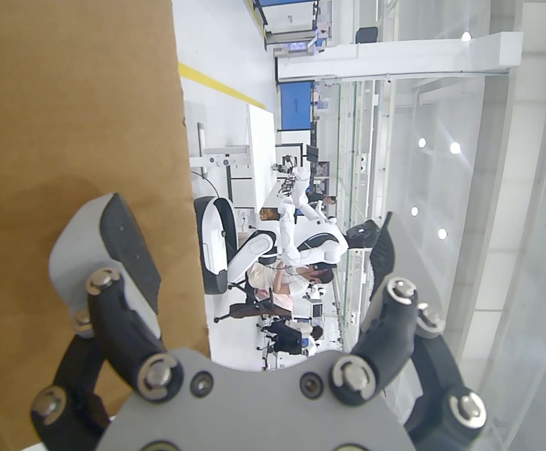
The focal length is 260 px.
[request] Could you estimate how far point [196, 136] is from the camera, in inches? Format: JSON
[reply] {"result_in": 89.5}
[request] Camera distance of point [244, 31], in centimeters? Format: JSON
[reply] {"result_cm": 360.3}
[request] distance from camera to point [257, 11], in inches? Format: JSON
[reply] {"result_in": 167.8}
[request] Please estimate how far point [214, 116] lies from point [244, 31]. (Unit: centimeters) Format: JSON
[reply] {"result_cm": 198.9}
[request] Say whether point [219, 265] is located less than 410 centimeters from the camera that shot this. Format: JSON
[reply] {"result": true}
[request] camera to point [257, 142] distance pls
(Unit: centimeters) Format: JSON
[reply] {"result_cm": 151.6}
